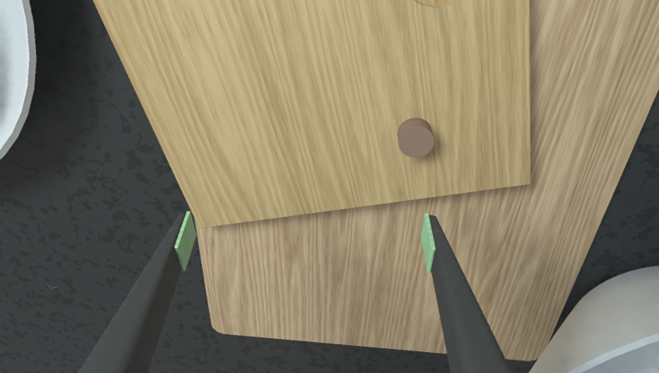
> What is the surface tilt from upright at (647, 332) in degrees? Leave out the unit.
31
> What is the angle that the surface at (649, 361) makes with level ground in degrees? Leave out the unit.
0
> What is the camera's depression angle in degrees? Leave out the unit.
56
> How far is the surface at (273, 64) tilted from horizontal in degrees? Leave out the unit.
0
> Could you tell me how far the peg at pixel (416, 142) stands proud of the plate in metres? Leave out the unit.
0.008
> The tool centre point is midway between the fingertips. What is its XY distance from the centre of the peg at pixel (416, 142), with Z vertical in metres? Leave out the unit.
0.042
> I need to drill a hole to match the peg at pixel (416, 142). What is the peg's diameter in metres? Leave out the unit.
0.015
